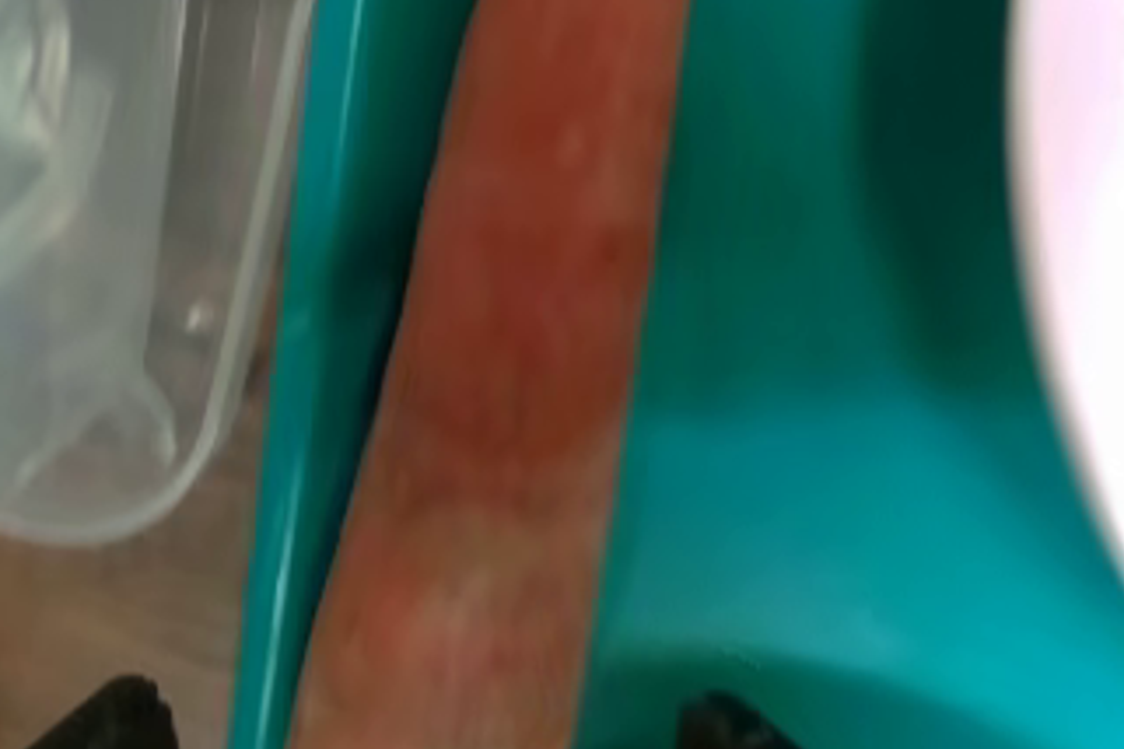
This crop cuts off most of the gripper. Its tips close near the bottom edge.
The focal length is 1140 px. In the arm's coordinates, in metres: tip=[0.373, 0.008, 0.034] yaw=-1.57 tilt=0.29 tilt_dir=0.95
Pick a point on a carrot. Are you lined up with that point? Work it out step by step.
Carrot: at (435, 715)
Going straight down, the gripper lands at: (442, 670)
Offset right in the picture ≈ 0.000 m
Offset up in the picture ≈ -0.004 m
Picture right, in the arm's axes = (cos(yaw), sin(yaw)) = (cos(-1.57), sin(-1.57)) = (0.001, -1.000)
Picture up, in the arm's axes = (-sin(yaw), cos(yaw)) = (1.000, 0.001)
Move = offset right × picture right + offset up × picture up = 0.000 × (0.001, -1.000) + (-0.004) × (1.000, 0.001) = (-0.004, 0.000) m
Goal = tip + move = (0.373, 0.008) + (-0.004, 0.000) = (0.369, 0.008) m
Distance to move = √((-0.004)² + 0.000²) = 0.004 m
Lined up (within 0.02 m)? 0.004 < 0.02, so yes
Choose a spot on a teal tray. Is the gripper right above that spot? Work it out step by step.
Teal tray: at (863, 575)
Going straight down, the gripper lands at: (442, 670)
Offset right in the picture ≈ 0.040 m
Offset up in the picture ≈ 0.001 m
Picture right, in the arm's axes = (cos(yaw), sin(yaw)) = (cos(-1.57), sin(-1.57)) = (0.001, -1.000)
Picture up, in the arm's axes = (-sin(yaw), cos(yaw)) = (1.000, 0.001)
Move = offset right × picture right + offset up × picture up = 0.040 × (0.001, -1.000) + 0.001 × (1.000, 0.001) = (0.001, -0.040) m
Goal = tip + move = (0.373, 0.008) + (0.001, -0.040) = (0.374, -0.032) m
Distance to move = √(0.001² + (-0.040)²) = 0.040 m
Lined up (within 0.02 m)? 0.040 ≥ 0.02, so no
